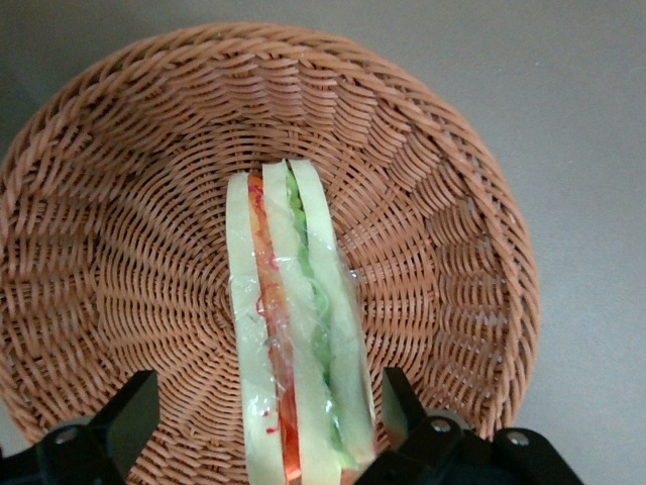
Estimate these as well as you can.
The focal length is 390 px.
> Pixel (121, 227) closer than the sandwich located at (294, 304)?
No.
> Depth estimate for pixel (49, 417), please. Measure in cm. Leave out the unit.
22.8
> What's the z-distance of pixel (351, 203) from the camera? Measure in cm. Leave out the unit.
22.7
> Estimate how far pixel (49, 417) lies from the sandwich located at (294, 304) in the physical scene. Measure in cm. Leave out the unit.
18.2
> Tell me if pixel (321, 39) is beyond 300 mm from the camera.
No.
